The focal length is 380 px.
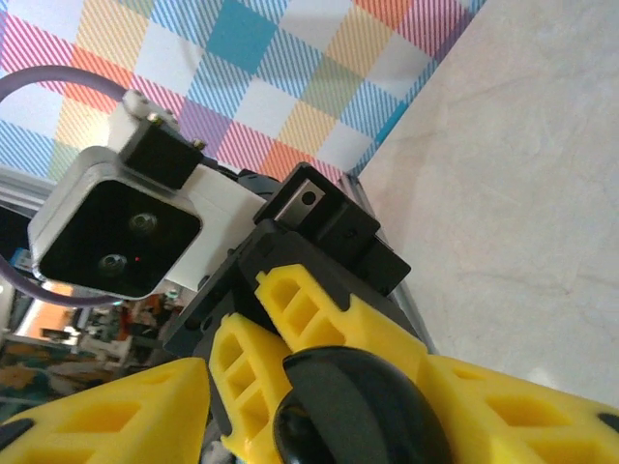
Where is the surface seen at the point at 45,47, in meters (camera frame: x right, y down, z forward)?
(-0.398, -0.285, 0.578)

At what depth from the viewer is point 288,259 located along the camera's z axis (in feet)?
0.42

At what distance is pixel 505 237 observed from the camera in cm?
40.8

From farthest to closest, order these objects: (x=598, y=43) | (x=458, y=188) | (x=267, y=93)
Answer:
(x=267, y=93) > (x=458, y=188) > (x=598, y=43)

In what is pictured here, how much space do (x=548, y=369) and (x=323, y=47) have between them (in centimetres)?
55.6

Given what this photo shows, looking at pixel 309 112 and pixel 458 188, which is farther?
pixel 309 112

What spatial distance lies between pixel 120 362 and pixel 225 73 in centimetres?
377.3

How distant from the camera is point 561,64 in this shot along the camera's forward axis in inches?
16.37

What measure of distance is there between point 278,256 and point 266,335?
2.8 cm

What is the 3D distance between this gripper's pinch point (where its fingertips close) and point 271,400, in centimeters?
2.4

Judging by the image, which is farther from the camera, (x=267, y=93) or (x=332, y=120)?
(x=332, y=120)

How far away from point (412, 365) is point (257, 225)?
7.7 cm

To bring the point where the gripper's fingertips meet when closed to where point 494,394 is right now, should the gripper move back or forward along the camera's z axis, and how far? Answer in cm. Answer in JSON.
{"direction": "back", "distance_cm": 2.3}

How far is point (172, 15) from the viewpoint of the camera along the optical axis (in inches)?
22.56

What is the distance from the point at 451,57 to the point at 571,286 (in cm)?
41.7

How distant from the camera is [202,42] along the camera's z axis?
1.971 feet

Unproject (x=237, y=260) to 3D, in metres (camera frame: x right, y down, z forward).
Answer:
(-0.026, 0.010, 0.147)

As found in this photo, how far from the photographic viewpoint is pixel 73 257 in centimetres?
11.7

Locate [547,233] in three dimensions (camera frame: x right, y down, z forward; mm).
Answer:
(237, 0, 368)

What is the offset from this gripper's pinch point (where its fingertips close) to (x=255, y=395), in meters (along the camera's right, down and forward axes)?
(-0.016, 0.014, 0.021)

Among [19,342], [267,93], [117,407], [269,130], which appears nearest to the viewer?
[117,407]

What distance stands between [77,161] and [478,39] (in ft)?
1.98

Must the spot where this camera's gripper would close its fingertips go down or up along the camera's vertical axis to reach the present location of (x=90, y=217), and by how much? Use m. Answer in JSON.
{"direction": "up", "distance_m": 0.040}

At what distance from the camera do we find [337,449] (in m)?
0.07

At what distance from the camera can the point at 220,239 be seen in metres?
0.16

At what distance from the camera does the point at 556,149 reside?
38.9 cm

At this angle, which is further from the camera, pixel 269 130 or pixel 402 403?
pixel 269 130
